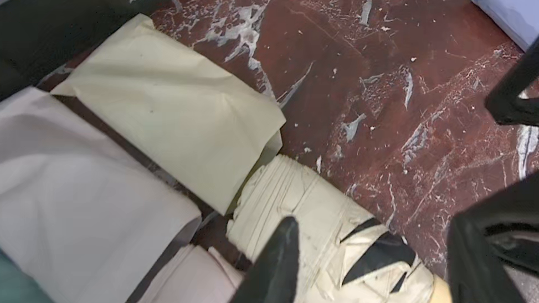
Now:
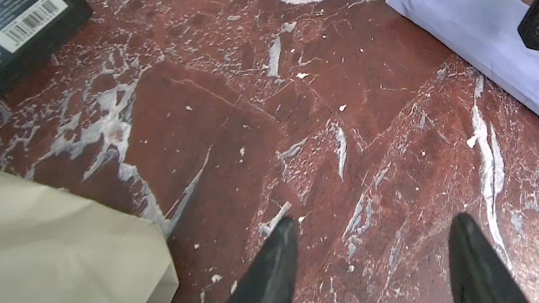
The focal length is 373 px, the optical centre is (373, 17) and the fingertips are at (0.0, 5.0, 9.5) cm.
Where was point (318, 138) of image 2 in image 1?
[391, 76]
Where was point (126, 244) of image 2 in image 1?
[258, 103]
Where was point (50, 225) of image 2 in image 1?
[208, 79]
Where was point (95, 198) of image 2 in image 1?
[233, 74]
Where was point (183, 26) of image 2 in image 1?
out of view
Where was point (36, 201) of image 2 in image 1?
[199, 63]
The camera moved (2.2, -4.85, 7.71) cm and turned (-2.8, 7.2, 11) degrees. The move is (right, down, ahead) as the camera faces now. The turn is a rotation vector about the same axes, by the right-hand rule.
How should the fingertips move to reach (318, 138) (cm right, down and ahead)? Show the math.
Same point in image 1: (391, 76)
Lens distortion: small
Without the rotation = (391, 76) rotated by (2.8, -7.2, -11) degrees = (354, 58)
Shift in y = 58 - 138 = -80 px
Pixels from centre = 58 - 17 = 41 px
Depth = (focal length · move down - pixels from centre · move ahead) / shift = (373 · (-4.85) - 41 · 7.71) / (-80) = (-1809.05 - 316.11) / (-80) = -2125.16 / (-80) = 26.6 cm
Right of the camera ≈ -4.0 cm
Down from the camera ≈ 8.1 cm
From the fingertips = (right, down, depth) - fingertips = (-4.0, 8.1, 26.6) - (0.0, 5.0, 9.5) = (-4.0, 3.1, 17.1) cm
Would closing now pinch that exact spot? no
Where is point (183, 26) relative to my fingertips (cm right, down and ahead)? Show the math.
Same point in image 1: out of view, so can't triangulate
Estimated depth ≈ 30.4 cm
Right of the camera = (x - centre x) · depth / focal length = (183 - 373) · 30.4 / 373 = -15.5 cm
Down from the camera = (y - centre y) · depth / focal length = (26 - 17) · 30.4 / 373 = 0.7 cm
From the fingertips = (right, down, depth) - fingertips = (-15.5, 0.7, 30.4) - (0.0, 5.0, 9.5) = (-15.5, -4.3, 20.9) cm
Would closing now pinch that exact spot? no
